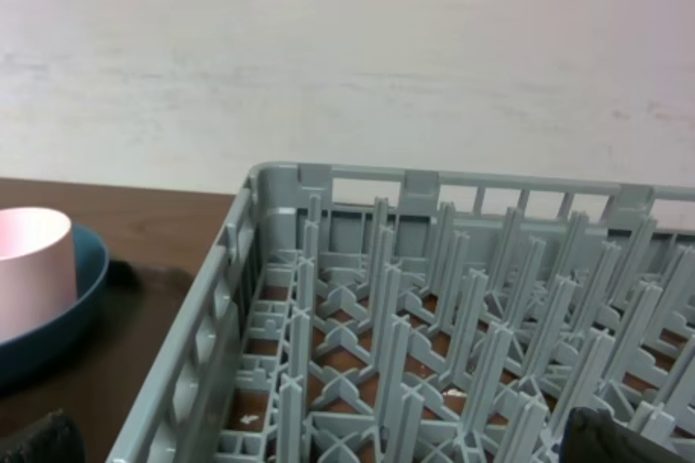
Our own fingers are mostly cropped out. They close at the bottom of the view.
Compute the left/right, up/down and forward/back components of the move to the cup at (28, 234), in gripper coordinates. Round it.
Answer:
left by 8 inches, down by 2 inches, forward by 10 inches
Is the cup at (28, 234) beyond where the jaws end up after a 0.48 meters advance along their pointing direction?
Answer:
no
